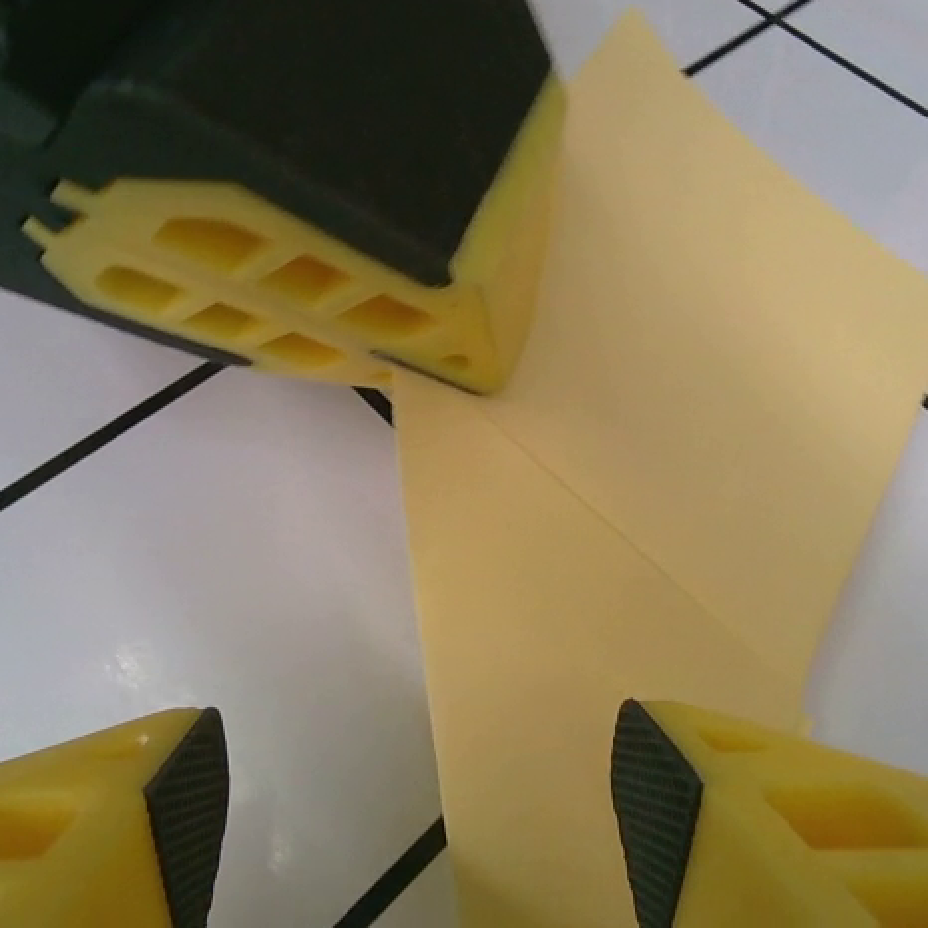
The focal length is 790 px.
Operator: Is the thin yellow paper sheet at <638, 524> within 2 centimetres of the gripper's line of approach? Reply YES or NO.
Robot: NO
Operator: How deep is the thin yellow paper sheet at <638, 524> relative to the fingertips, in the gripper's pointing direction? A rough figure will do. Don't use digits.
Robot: Seven centimetres
